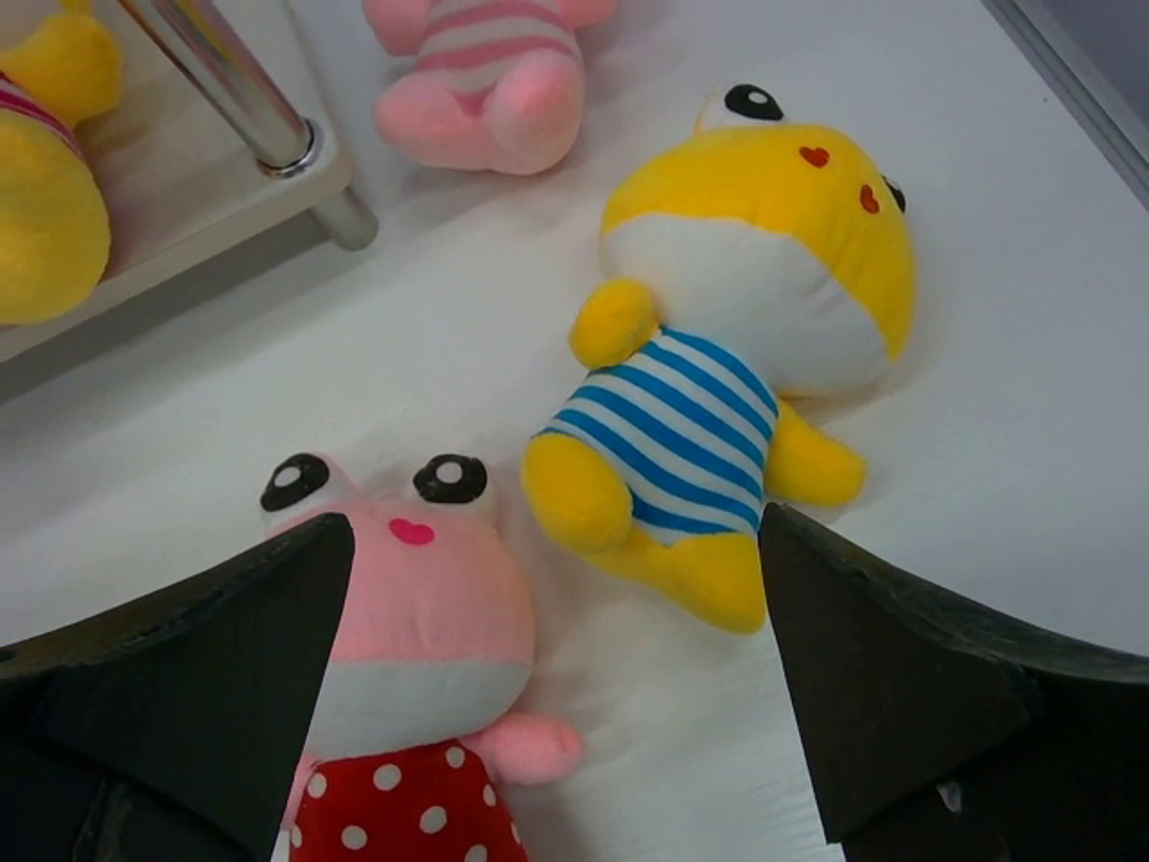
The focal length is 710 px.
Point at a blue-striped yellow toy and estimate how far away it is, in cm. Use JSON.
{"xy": [756, 295], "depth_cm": 23.5}
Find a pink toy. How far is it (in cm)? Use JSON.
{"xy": [417, 731], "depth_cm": 22.0}
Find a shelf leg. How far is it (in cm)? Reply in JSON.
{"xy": [189, 31], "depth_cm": 23.0}
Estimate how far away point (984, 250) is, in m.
0.30
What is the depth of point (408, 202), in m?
0.36
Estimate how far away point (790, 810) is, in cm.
25.9
